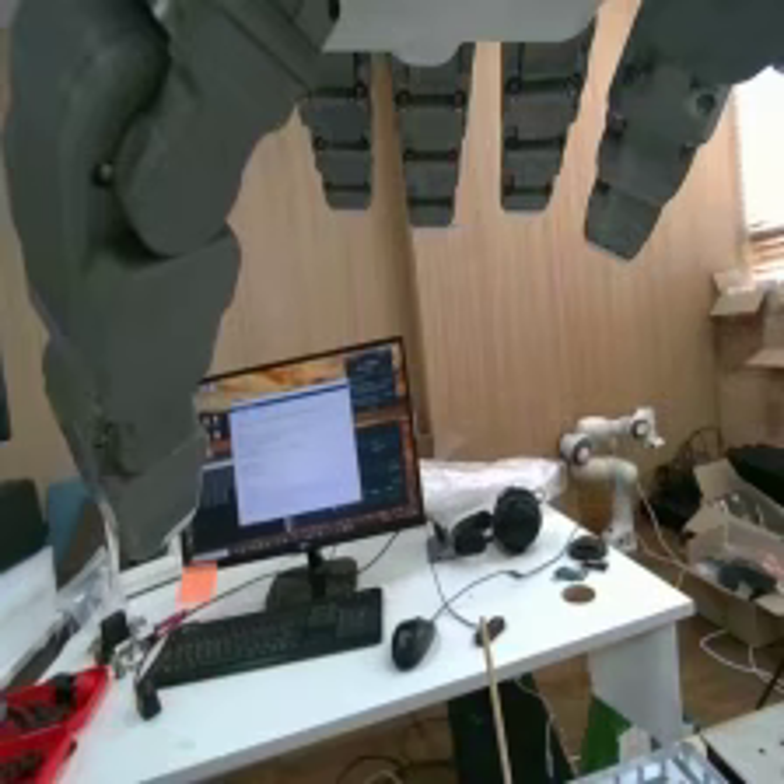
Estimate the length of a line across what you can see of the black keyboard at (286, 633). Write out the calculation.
Physical size ≈ 42.2 cm
Edge pixels: (156, 660), (379, 615)
Size in the image = √((379 − 156)² + (660 − 615)²) = 227 px
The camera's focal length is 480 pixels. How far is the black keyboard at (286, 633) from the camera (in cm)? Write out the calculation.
Depth = focal length × physical size / size in the image = 480 × 42.2 / 227 = 89.2 cm
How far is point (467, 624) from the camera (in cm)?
84.5
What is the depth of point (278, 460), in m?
1.054
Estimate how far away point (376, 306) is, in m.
2.744
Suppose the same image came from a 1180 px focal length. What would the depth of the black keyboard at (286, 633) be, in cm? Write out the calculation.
Depth = focal length × physical size / size in the image = 1180 × 42.2 / 227 = 219.4 cm
